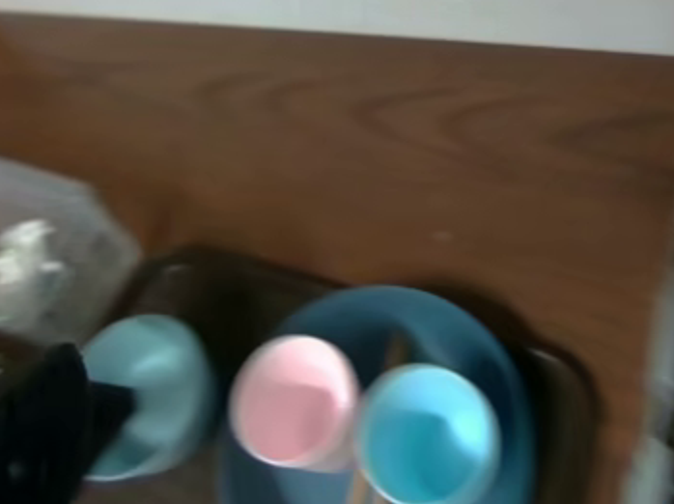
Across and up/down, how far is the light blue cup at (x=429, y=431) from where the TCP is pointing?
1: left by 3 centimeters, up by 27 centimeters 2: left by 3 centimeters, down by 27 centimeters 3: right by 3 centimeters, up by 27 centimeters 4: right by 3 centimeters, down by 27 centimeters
4: right by 3 centimeters, down by 27 centimeters
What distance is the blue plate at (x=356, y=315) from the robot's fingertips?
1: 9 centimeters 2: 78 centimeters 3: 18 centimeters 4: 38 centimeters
4: 38 centimeters
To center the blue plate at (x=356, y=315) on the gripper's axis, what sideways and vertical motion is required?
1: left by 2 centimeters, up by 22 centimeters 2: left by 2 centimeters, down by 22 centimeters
2: left by 2 centimeters, down by 22 centimeters
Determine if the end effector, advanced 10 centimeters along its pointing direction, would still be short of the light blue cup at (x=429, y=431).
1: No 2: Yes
2: Yes
